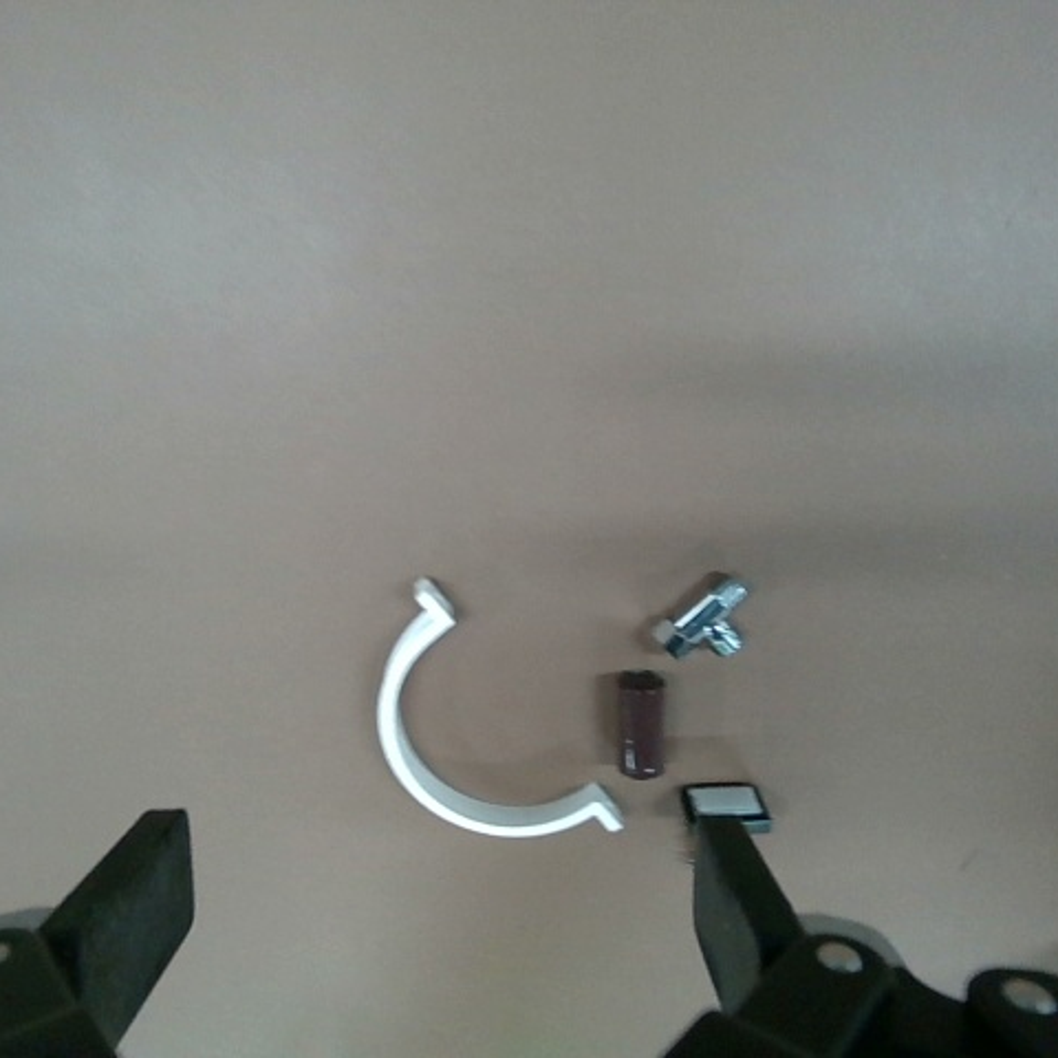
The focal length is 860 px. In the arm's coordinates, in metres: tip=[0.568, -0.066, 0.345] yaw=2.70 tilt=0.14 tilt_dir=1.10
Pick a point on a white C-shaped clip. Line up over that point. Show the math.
White C-shaped clip: pixel (417, 781)
Spot straight below the gripper: (480, 510)
Gap right in the picture ≈ -0.044 m
Gap up in the picture ≈ -0.171 m
Picture right, in the arm's axes = (cos(yaw), sin(yaw)) = (cos(2.70), sin(2.70)) = (-0.904, 0.427)
Picture up, in the arm's axes = (-sin(yaw), cos(yaw)) = (-0.427, -0.904)
Move = gap right × picture right + gap up × picture up = -0.044 × (-0.904, 0.427) + (-0.171) × (-0.427, -0.904) = (0.113, 0.136) m
Target = tip + move = (0.568, -0.066) + (0.113, 0.136) = (0.681, 0.070) m
Length of the move = √(0.113² + 0.136²) = 0.177 m
Lined up to begin with (within 0.02 m)? 0.177 ≥ 0.02, so no
